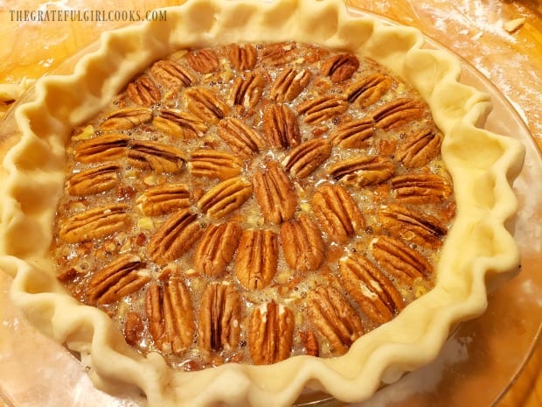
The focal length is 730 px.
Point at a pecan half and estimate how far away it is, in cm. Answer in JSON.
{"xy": [170, 316], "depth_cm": 31.3}
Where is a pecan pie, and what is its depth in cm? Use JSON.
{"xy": [255, 202], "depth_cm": 35.0}
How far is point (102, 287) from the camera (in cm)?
32.4
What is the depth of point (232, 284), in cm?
32.4
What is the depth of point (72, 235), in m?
0.34
